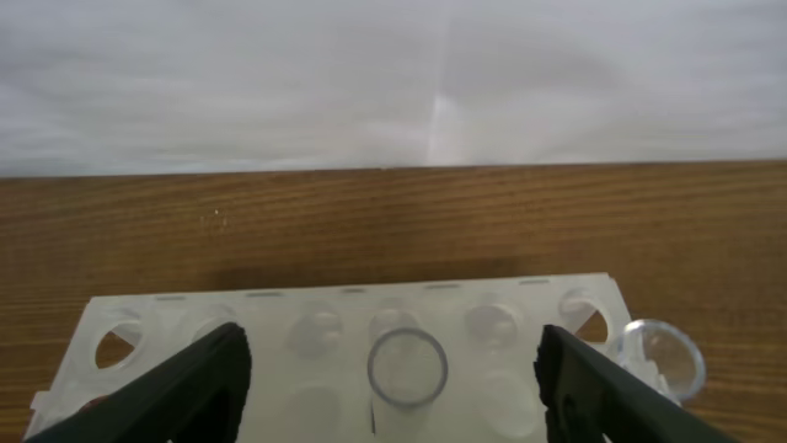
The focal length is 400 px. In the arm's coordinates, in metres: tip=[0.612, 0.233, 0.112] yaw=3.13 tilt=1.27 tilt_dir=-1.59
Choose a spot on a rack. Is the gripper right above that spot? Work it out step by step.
Rack: at (309, 331)
Where the gripper would land: (397, 383)
Error right in the image ≈ -0.029 m
Error up in the image ≈ 0.015 m
Image right, in the arm's axes = (cos(yaw), sin(yaw)) = (cos(3.13), sin(3.13)) = (-1.000, 0.012)
Image up, in the arm's axes = (-sin(yaw), cos(yaw)) = (-0.012, -1.000)
Move = error right × image right + error up × image up = -0.029 × (-1.000, 0.012) + 0.015 × (-0.012, -1.000) = (0.029, -0.015) m
Goal = tip + move = (0.612, 0.233) + (0.029, -0.015) = (0.641, 0.218) m
Length of the move = √(0.029² + (-0.015)²) = 0.033 m
Lined up (within 0.02 m)? 0.033 ≥ 0.02, so no
